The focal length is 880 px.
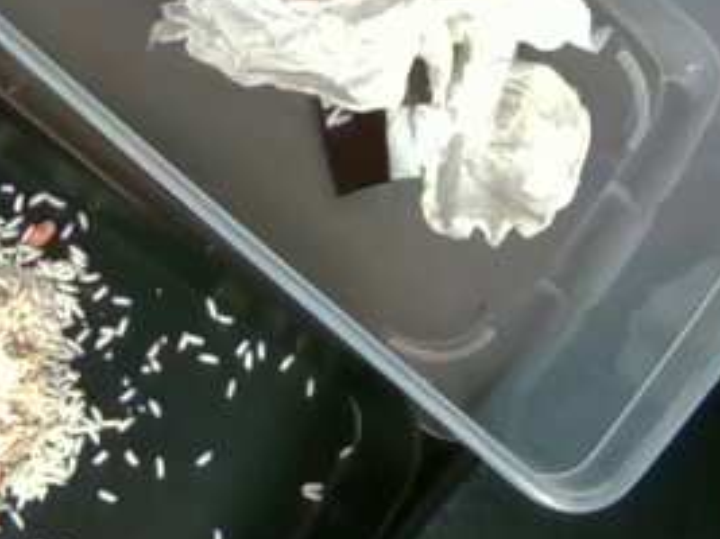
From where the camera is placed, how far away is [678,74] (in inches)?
13.43

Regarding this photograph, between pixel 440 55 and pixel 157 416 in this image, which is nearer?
pixel 440 55

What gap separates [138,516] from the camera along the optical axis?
0.969 feet

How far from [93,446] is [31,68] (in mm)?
138

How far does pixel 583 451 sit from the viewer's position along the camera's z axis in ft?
0.749

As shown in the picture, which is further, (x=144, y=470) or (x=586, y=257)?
(x=586, y=257)

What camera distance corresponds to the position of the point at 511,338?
32.3 cm

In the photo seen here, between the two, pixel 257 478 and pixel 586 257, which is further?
pixel 586 257

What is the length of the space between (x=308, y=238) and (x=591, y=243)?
109mm

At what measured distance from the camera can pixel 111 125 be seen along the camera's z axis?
20.3 cm

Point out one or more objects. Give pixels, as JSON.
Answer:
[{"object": "clear rectangular plastic tub", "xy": [710, 246]}]

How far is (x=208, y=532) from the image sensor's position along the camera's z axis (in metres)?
0.300

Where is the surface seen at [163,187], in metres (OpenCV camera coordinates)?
(-0.047, -0.020, 0.208)

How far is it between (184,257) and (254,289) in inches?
1.04

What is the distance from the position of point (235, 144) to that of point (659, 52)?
17.1 cm

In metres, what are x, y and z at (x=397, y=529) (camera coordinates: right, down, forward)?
(0.013, 0.090, 0.313)

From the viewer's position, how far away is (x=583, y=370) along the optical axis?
27.6cm

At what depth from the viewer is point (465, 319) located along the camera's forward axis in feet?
1.052
